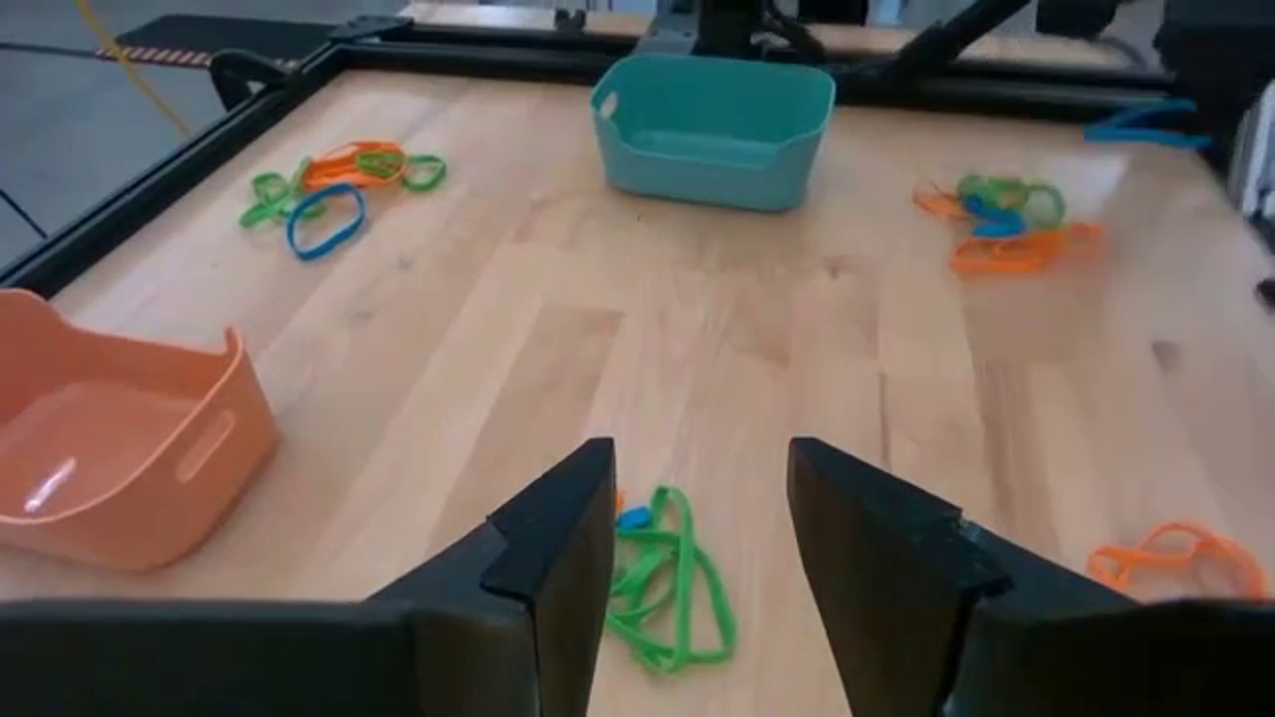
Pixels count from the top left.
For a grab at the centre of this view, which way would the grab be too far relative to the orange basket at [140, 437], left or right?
Right.
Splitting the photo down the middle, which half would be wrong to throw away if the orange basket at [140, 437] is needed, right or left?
Left.
